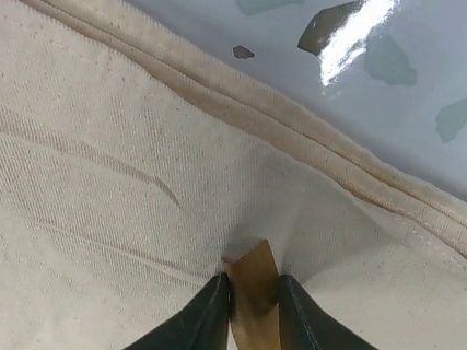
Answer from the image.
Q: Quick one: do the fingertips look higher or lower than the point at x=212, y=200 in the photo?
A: Lower
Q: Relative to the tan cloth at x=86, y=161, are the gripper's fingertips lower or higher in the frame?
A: Lower
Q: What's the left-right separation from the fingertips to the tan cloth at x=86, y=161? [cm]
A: Left: 4.6cm
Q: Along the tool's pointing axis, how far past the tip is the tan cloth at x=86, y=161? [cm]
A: 1.0cm
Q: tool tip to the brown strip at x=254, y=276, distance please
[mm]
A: 10mm
